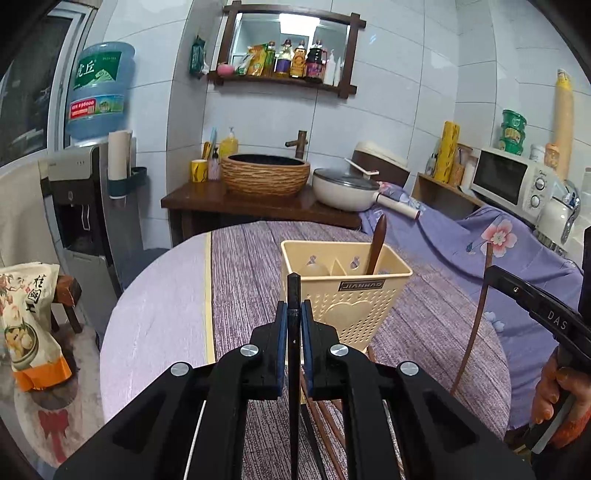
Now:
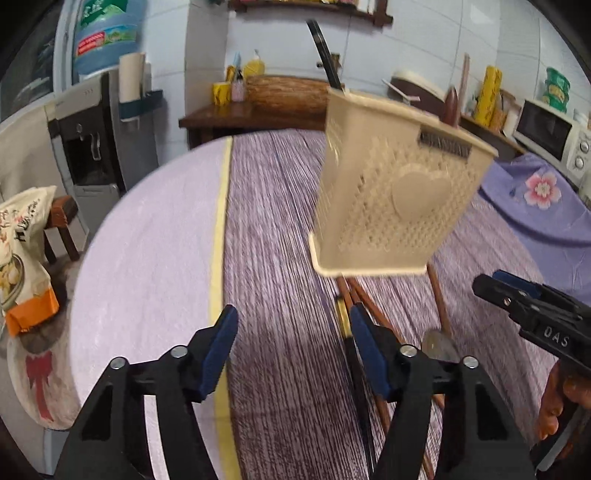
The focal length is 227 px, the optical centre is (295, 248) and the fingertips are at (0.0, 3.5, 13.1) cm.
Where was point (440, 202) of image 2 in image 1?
[364, 315]
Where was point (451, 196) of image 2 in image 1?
[373, 310]
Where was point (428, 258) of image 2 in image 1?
[368, 342]
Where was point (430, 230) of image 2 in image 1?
[362, 330]
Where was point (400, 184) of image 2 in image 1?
[330, 314]
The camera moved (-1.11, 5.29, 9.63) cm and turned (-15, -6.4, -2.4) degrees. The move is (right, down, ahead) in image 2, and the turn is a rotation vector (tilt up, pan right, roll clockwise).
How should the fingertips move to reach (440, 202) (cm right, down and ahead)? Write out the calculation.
Same point in image 1: (364, 315)
Lens distortion: too large to triangulate
Depth by eye ≈ 15.3 cm
Right of the camera ≈ 11.7 cm
Down from the camera ≈ -3.7 cm
From the fingertips = (right, down, depth) − fingertips = (11.7, -3.7, 15.3) − (0.0, 3.5, 13.1) = (11.7, -7.2, 2.2) cm
Between the fingers? no
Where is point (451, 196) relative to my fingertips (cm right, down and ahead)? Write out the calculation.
Same point in image 1: (373, 310)
Lens distortion: too large to triangulate
Depth by eye ≈ 14.9 cm
Right of the camera ≈ 12.7 cm
Down from the camera ≈ -4.2 cm
From the fingertips = (right, down, depth) − fingertips = (12.7, -4.2, 14.9) − (0.0, 3.5, 13.1) = (12.7, -7.7, 1.8) cm
Between the fingers? no
